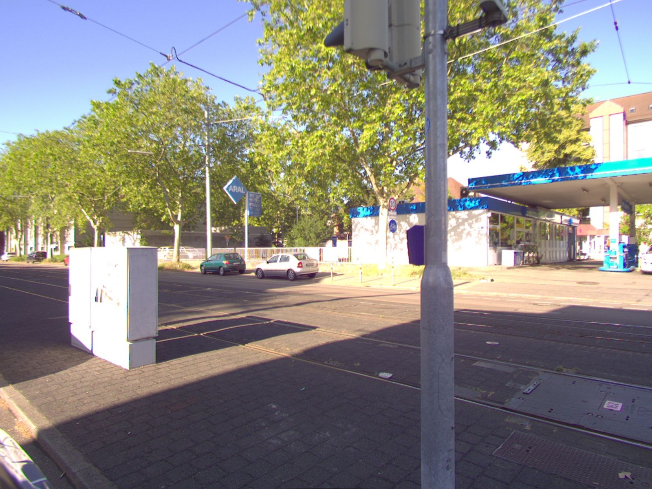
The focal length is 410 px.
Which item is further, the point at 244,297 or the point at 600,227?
the point at 600,227

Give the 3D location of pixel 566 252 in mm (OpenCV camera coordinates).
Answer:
(22305, 690, 37556)

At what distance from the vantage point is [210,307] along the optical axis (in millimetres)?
9721

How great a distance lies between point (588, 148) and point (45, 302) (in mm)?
55662

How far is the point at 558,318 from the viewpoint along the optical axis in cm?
787

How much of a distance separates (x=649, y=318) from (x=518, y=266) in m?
15.9

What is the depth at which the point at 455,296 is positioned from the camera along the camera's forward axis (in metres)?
13.0

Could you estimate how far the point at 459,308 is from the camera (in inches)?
368

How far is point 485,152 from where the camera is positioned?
67.6ft

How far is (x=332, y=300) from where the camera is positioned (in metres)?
11.0

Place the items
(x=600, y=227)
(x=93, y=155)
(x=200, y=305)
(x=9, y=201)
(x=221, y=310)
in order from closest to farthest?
(x=221, y=310)
(x=200, y=305)
(x=93, y=155)
(x=600, y=227)
(x=9, y=201)

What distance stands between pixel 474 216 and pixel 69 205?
4636 cm

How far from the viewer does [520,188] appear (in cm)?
2293

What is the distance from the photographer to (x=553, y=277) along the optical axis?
17748mm

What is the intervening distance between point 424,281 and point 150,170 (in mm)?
27735

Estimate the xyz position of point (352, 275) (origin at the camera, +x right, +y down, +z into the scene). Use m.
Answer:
(1.46, 1.62, 22.04)

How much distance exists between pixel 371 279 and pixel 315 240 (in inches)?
493

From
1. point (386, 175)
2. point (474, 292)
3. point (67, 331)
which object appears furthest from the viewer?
point (386, 175)

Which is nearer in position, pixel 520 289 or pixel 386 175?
pixel 520 289

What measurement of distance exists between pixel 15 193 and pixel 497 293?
6281cm

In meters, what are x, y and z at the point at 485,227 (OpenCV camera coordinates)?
(8.95, -0.92, 22.71)

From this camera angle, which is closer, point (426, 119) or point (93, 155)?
point (426, 119)

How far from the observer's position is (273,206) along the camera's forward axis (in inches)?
2209
